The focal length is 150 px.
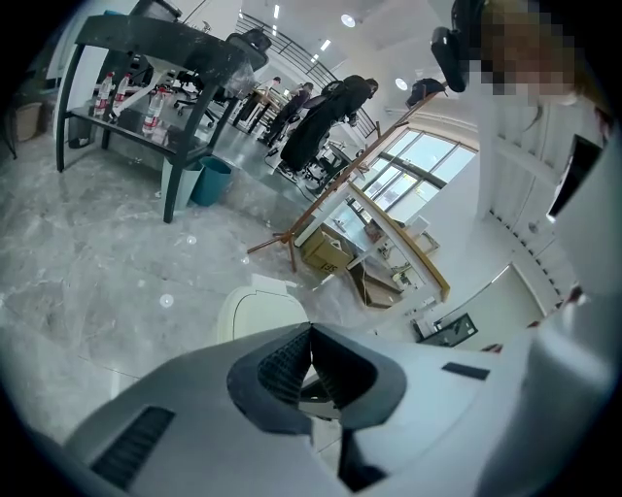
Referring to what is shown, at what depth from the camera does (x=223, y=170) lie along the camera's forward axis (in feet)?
2.89

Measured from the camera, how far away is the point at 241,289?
0.995 ft

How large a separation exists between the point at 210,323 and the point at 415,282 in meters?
3.60

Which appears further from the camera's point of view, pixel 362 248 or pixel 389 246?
pixel 389 246

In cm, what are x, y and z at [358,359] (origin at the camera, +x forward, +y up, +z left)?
(6.3, -5.6, -2.5)

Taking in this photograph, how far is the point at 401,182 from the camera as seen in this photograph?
415.8 centimetres

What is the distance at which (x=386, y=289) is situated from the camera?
7.327 feet

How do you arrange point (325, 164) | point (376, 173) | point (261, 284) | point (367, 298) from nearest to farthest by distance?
1. point (261, 284)
2. point (367, 298)
3. point (325, 164)
4. point (376, 173)

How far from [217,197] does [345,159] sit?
68.77 inches

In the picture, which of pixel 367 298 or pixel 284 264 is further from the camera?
pixel 367 298

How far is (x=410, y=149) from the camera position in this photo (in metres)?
4.11

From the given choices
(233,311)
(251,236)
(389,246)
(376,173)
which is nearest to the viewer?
(233,311)

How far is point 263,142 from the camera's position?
8.382ft

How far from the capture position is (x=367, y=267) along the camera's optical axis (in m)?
1.94

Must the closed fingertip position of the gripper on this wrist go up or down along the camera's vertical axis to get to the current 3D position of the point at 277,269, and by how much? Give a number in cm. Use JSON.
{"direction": "down", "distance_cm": 8.6}

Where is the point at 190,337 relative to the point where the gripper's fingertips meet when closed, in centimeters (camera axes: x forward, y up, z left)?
(31.3, -28.3, 46.2)

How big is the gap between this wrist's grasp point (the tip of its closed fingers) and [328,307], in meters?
1.13

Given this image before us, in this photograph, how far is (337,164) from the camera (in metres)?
2.47

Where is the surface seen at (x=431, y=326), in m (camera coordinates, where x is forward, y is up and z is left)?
(2.457, -1.692, -2.696)

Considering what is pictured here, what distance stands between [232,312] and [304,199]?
149.5 cm

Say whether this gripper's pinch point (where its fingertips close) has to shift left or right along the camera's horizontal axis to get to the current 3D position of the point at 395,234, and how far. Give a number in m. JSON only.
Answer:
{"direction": "right", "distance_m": 0.440}

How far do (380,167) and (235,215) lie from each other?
19.074ft

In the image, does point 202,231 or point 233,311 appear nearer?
point 233,311

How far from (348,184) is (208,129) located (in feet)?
5.31

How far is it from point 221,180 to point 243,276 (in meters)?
0.63

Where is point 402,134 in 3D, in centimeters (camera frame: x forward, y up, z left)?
(428.0, 453.7, -365.1)

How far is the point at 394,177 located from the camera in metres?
4.41
